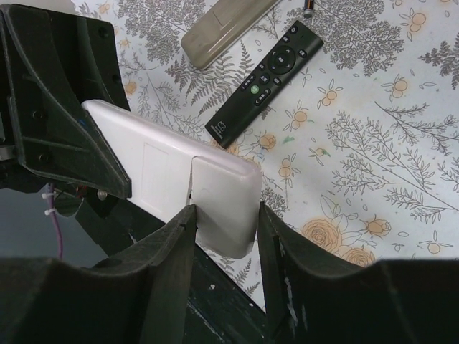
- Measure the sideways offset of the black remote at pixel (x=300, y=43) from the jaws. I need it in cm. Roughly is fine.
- right: 7 cm
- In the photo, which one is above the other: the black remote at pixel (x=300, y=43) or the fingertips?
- the black remote at pixel (x=300, y=43)
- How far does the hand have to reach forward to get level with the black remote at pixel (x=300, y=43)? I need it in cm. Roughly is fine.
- ~20 cm
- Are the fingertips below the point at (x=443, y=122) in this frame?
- yes
